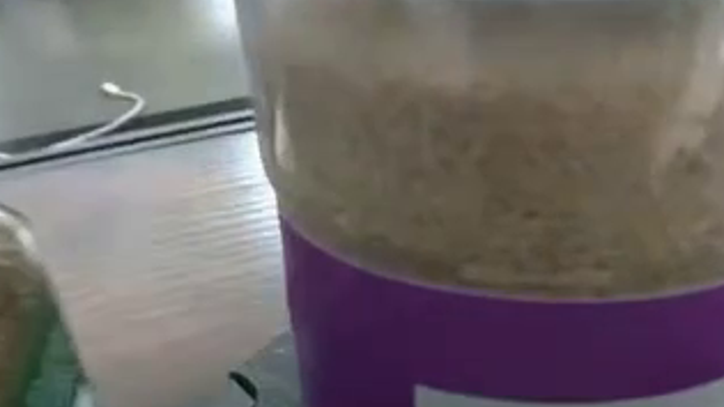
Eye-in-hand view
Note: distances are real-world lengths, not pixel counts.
d(pixel <274, 378>, pixel <513, 260>):
4 cm
pixel <168, 155> depth (from camera):
24 cm
pixel <274, 378> depth (from camera):
8 cm
camera depth of pixel <578, 205>:
4 cm
